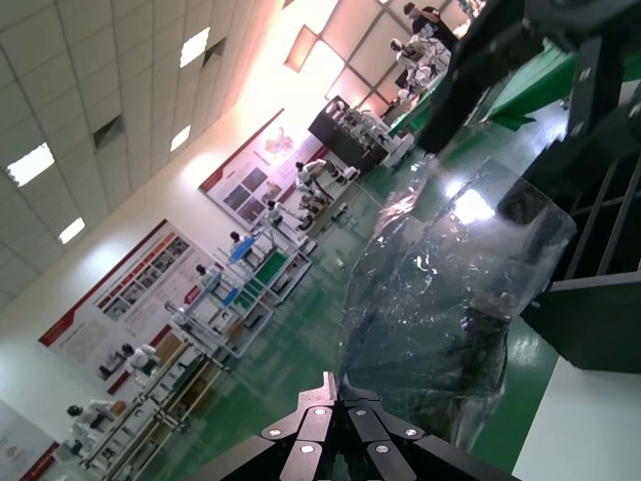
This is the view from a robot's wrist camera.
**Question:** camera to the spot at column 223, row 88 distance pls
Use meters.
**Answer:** 8.154

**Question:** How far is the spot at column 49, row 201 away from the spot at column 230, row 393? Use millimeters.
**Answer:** 3710

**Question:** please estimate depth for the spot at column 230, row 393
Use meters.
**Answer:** 5.250

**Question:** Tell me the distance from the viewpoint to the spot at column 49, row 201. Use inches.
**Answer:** 222.6

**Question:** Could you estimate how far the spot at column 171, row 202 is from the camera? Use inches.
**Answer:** 314.2

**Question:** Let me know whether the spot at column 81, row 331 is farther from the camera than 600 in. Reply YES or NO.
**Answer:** NO

